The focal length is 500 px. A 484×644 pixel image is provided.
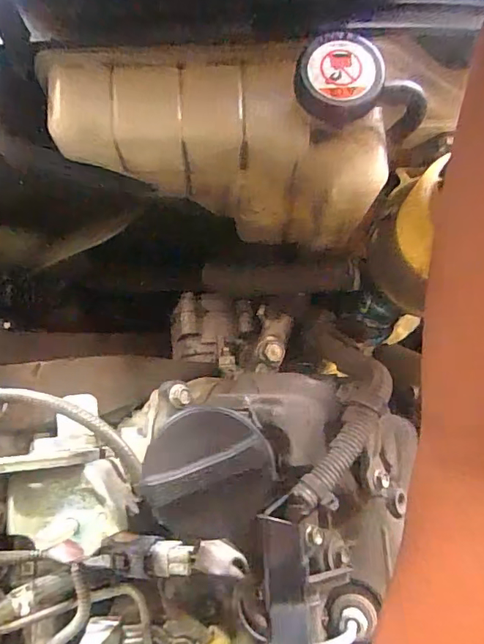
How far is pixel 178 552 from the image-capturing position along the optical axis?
27.4 centimetres

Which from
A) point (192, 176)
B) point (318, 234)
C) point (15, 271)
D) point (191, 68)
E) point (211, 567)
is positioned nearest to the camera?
point (211, 567)

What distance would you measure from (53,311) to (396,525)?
1.309 ft

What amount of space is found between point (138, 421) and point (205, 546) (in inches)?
3.79

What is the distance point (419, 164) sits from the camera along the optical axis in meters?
0.36

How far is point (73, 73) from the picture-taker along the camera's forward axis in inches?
11.66

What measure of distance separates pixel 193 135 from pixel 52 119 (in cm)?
8.6

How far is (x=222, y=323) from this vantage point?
0.45 meters

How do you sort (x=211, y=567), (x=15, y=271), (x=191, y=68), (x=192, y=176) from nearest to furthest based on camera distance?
(x=211, y=567), (x=191, y=68), (x=192, y=176), (x=15, y=271)

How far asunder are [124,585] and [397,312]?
0.30 m

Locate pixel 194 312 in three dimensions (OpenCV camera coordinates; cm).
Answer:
(-4.3, -0.9, 44.8)

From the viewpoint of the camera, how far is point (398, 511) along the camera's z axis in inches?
14.04

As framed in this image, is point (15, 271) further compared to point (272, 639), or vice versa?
point (15, 271)

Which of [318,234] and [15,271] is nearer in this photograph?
[318,234]

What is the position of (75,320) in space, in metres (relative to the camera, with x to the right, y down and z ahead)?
(-0.184, -0.002, 0.546)

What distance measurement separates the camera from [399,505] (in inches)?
14.14

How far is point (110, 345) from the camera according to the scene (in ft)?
1.82

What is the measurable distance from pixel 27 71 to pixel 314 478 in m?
0.30

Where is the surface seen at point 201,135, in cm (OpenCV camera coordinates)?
(-2.5, -11.3, 30.4)

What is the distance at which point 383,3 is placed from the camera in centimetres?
29.1

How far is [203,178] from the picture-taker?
1.150ft

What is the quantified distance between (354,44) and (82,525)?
0.28 meters

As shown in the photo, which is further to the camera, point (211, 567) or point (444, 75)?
point (444, 75)
